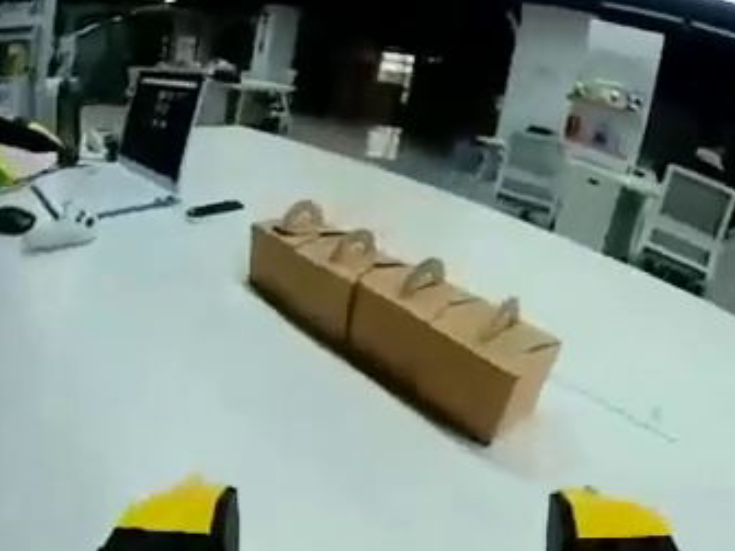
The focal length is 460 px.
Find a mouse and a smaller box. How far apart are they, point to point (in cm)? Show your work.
Mouse: pixel (14, 220), depth: about 59.2 cm
Smaller box: pixel (485, 363), depth: about 37.9 cm
Offset across the image: about 73.8 cm
Depth offset = 59.2 - 37.9 = 21.3 cm
Distance = sqrt(offset across the image^2 + depth offset^2) = sqrt(73.8^2 + 21.3^2) = 76.8 cm
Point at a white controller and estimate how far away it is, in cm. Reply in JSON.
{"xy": [66, 231], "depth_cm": 58.0}
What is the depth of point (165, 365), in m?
0.41
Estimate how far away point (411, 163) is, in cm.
514.8
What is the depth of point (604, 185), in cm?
291.2
